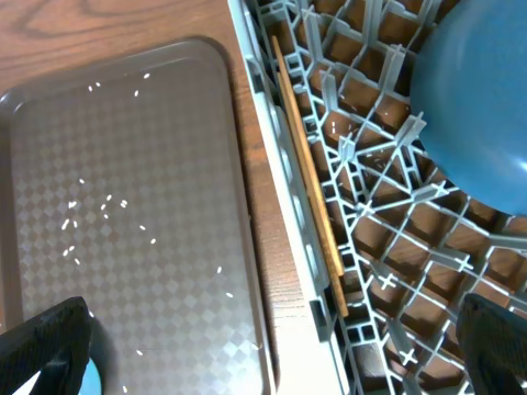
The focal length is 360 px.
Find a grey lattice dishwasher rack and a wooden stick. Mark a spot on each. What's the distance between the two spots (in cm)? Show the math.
Grey lattice dishwasher rack: at (376, 164), depth ≈ 34.0 cm
Wooden stick: at (320, 214), depth ≈ 32.6 cm
Gap in the image plane ≈ 7.3 cm
Depth gap = 34.0 − 32.6 = 1.4 cm
Distance = √(gap in the image plane² + depth gap²) = √(7.3² + 1.4²) = 7.4 cm
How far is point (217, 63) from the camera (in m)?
0.383
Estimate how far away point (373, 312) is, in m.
0.320
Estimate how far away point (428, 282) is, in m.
0.326
